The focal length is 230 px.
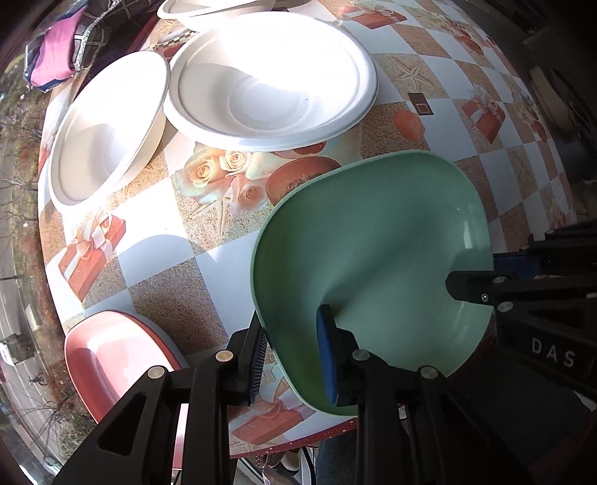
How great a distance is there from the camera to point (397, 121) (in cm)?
15.6

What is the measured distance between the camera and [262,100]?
150 millimetres

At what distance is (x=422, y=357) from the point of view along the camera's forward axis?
0.135m

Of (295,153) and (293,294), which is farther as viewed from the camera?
(295,153)

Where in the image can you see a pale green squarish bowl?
[373,261]

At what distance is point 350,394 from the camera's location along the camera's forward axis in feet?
0.225

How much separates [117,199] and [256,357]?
0.167m

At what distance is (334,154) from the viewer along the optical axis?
154mm

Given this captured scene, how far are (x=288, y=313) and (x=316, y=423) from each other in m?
0.122

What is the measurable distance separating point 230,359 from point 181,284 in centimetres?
9.4

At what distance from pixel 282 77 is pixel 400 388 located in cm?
21.7

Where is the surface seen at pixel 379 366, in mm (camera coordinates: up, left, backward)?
(-41, -31, -72)

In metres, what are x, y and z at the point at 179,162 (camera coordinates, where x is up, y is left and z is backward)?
(0.069, 0.085, -0.147)

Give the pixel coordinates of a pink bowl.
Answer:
(111, 358)

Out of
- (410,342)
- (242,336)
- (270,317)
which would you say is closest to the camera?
(242,336)

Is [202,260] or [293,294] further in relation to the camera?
[202,260]

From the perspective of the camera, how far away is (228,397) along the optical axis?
0.067 meters

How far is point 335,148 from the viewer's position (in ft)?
0.505

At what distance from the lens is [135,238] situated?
0.147m
